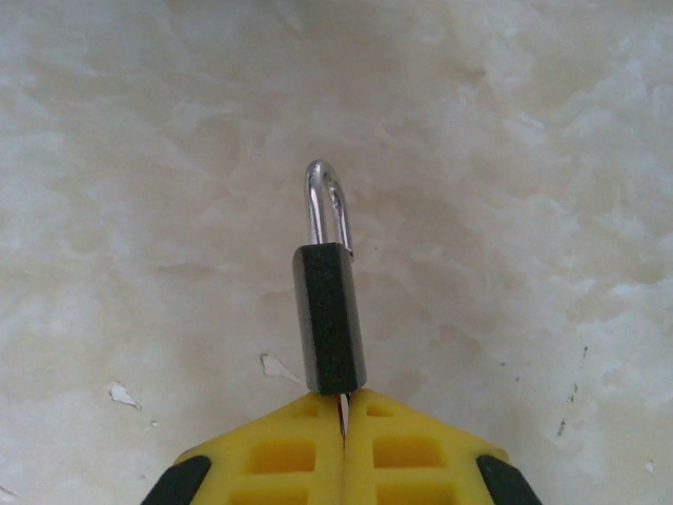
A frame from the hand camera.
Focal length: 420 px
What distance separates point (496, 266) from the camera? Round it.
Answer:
about 0.17 m
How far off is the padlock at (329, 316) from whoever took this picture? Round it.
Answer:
about 0.08 m
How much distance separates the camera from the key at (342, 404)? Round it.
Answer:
about 0.08 m
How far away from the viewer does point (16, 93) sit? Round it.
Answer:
about 0.15 m
